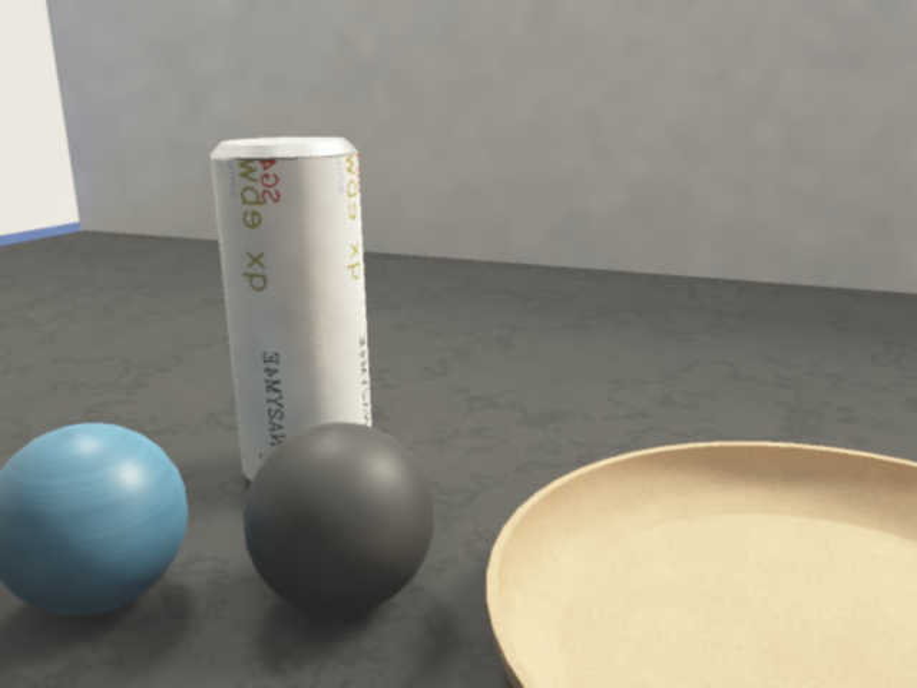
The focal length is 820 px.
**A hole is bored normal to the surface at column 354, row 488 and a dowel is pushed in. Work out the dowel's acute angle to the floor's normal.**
49 deg

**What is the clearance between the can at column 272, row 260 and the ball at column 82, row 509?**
0.047 meters

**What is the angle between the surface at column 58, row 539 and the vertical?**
14 deg

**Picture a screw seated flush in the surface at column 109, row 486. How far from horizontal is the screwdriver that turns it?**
40 deg

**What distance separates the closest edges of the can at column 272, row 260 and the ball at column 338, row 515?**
0.040 meters

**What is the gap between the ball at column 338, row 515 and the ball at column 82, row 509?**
0.020 meters

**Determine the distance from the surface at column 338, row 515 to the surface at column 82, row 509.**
0.071 meters

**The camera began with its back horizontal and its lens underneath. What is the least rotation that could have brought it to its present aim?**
73 deg

